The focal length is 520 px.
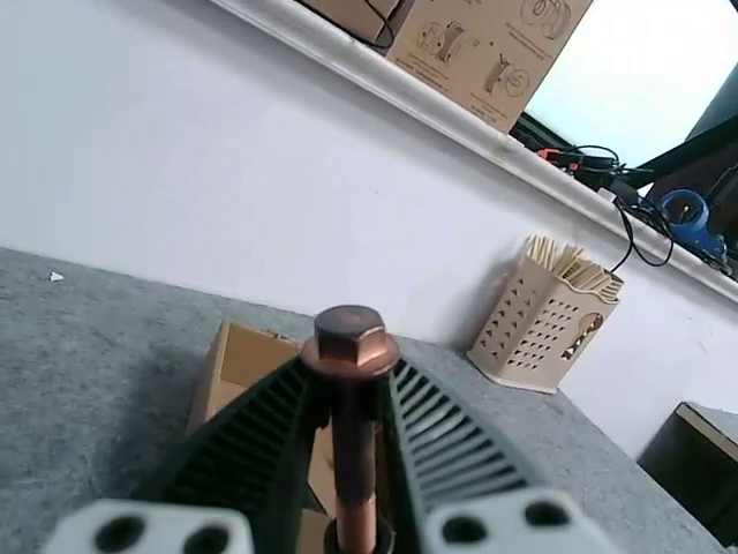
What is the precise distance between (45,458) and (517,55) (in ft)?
1.841

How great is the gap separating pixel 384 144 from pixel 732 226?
101.9 cm

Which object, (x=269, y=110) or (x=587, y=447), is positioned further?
(x=587, y=447)

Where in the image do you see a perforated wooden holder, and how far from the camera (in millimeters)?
(548, 319), 664 millimeters

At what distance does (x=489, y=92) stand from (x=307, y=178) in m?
0.238

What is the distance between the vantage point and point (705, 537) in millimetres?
563

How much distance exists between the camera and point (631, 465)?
0.646 m

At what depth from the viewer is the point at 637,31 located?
1.160m

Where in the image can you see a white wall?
(173,149)

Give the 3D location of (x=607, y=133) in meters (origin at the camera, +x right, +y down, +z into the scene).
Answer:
(0.589, -0.356, 1.289)

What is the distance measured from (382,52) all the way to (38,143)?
283 mm

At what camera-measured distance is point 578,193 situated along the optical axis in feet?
2.153

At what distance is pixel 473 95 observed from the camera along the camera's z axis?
1.887 ft

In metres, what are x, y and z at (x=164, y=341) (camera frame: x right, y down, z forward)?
(-0.158, 0.049, 0.403)

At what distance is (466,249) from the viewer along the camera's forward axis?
2.104 ft

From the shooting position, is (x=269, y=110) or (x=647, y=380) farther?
(x=647, y=380)

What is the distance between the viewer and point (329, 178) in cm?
50.9

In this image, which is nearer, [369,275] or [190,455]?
[190,455]

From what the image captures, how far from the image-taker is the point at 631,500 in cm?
55.8
